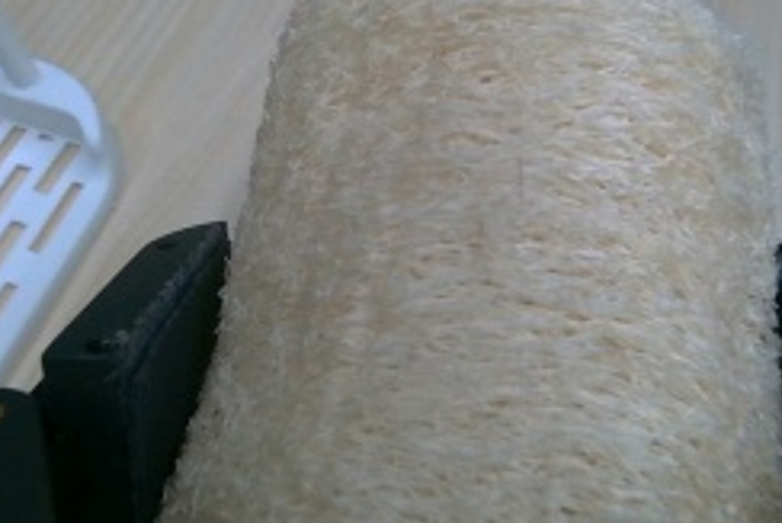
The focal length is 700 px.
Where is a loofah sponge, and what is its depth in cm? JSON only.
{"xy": [507, 306], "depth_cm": 6.1}
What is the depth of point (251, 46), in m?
0.216
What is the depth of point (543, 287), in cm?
6.2
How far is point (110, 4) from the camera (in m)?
0.224
